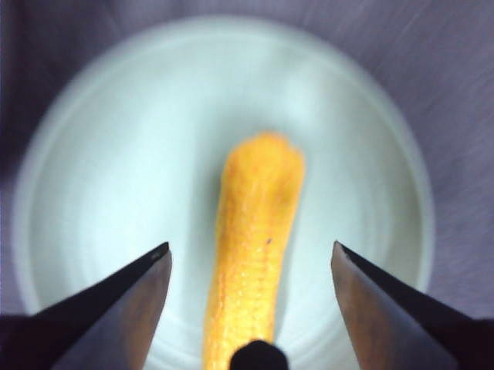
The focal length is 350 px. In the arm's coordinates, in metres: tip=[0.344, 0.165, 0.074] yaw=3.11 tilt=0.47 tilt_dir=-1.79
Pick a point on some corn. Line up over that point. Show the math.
Corn: at (255, 247)
Spot straight below the gripper: (247, 245)
Error right in the picture ≈ 0.003 m
Error up in the picture ≈ -0.001 m
Picture right, in the arm's axes = (cos(yaw), sin(yaw)) = (cos(3.11), sin(3.11)) = (-1.000, 0.032)
Picture up, in the arm's axes = (-sin(yaw), cos(yaw)) = (-0.032, -1.000)
Move = error right * picture right + error up * picture up = 0.003 * (-1.000, 0.032) + (-0.001) * (-0.032, -1.000) = (-0.003, 0.001) m
Goal = tip + move = (0.344, 0.165) + (-0.003, 0.001) = (0.341, 0.166) m
Distance to move = sqrt((-0.003)^2 + 0.001^2) = 0.003 m
Lined up already (within 0.02 m)? 0.003 < 0.02, so yes
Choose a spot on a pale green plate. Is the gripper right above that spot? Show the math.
Pale green plate: at (100, 153)
Spot straight below the gripper: (247, 245)
Error right in the picture ≈ -0.074 m
Error up in the picture ≈ 0.045 m
Picture right, in the arm's axes = (cos(yaw), sin(yaw)) = (cos(3.11), sin(3.11)) = (-1.000, 0.032)
Picture up, in the arm's axes = (-sin(yaw), cos(yaw)) = (-0.032, -1.000)
Move = error right * picture right + error up * picture up = -0.074 * (-1.000, 0.032) + 0.045 * (-0.032, -1.000) = (0.073, -0.047) m
Goal = tip + move = (0.344, 0.165) + (0.073, -0.047) = (0.417, 0.118) m
Distance to move = sqrt(0.073^2 + (-0.047)^2) = 0.087 m
Lined up (within 0.02 m)? 0.087 >= 0.02, so no
